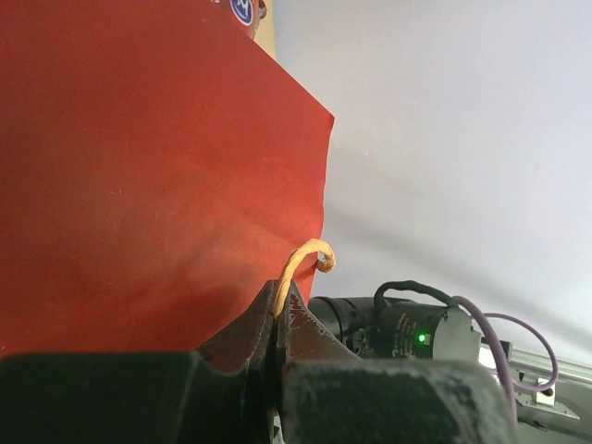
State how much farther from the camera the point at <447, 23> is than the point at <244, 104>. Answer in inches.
16.0
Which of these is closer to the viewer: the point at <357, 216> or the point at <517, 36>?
point at <517, 36>
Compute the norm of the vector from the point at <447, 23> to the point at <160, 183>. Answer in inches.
24.6
